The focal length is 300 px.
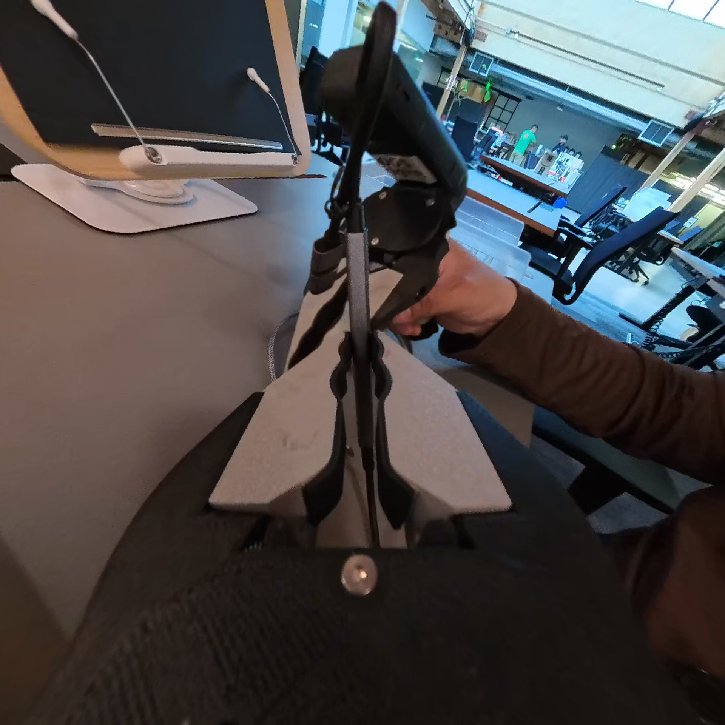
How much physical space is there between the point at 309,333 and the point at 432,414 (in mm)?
137

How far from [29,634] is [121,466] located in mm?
69

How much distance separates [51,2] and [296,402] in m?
0.338

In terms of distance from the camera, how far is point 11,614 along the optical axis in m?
0.119

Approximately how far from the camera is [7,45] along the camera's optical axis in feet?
0.624

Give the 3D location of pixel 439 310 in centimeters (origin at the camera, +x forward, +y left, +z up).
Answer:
(24.8, -6.3, 4.2)

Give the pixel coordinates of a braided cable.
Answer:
(272,360)

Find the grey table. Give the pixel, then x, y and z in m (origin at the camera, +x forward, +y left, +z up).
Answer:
(118, 313), at (0.241, 0.194, 0.038)

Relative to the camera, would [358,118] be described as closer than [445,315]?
Yes

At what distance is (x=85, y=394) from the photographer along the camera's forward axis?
0.620 feet

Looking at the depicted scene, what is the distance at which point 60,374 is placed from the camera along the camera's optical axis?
19.3cm

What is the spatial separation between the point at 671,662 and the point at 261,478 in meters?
0.347

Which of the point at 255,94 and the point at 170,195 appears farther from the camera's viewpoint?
the point at 170,195

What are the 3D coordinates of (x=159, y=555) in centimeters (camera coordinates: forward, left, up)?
(5.6, 3.7, -3.5)

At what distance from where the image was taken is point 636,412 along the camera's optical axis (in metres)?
0.305

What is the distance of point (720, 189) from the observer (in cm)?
485.1

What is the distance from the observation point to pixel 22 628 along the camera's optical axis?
118 mm

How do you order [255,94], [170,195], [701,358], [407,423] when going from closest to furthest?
[407,423]
[255,94]
[170,195]
[701,358]

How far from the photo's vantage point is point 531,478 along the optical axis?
0.069 m

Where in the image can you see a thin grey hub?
[358,282]

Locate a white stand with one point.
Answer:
(129, 204)
